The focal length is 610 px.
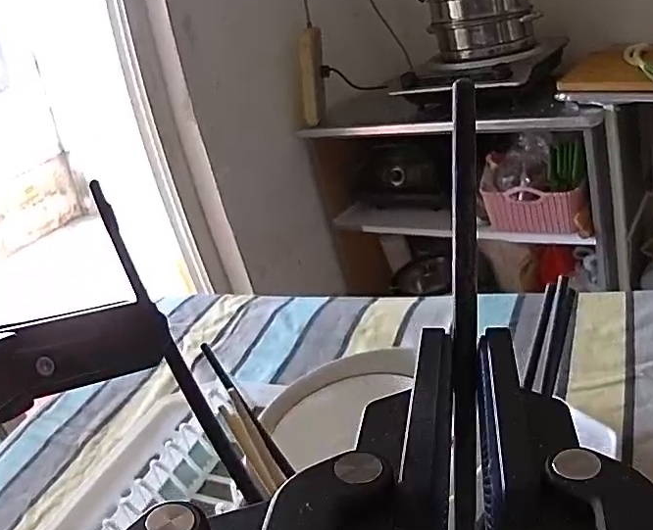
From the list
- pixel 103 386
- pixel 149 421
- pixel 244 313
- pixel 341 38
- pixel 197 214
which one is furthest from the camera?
pixel 341 38

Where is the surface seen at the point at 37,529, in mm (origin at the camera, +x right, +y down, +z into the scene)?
(-253, 224, 435)

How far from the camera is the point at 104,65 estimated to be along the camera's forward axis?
50.87 inches

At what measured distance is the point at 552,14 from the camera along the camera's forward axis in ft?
4.501

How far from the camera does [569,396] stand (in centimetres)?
41.5

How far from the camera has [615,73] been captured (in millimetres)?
1034

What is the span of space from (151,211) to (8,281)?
2.218 m

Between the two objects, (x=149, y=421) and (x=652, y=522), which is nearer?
(x=652, y=522)

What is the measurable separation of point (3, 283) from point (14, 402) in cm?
353.0

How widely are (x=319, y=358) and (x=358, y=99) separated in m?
1.098

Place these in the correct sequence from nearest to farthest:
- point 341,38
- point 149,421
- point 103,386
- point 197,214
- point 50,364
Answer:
1. point 50,364
2. point 149,421
3. point 103,386
4. point 197,214
5. point 341,38

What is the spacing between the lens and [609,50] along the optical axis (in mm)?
1220

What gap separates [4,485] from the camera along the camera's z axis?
19.50 inches

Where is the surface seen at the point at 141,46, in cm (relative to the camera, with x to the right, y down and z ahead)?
(-41.2, -44.6, 119.2)

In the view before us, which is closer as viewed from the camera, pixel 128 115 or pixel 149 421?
pixel 149 421

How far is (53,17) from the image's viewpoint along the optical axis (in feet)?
8.657

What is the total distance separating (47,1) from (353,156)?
207.7 centimetres

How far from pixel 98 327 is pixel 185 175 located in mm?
1227

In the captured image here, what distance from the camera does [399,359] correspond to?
392 millimetres

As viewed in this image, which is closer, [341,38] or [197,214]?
[197,214]

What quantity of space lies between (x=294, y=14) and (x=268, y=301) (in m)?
0.931

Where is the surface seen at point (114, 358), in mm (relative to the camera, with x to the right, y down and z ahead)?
(-55, 24, 148)

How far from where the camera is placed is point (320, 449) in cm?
36.7
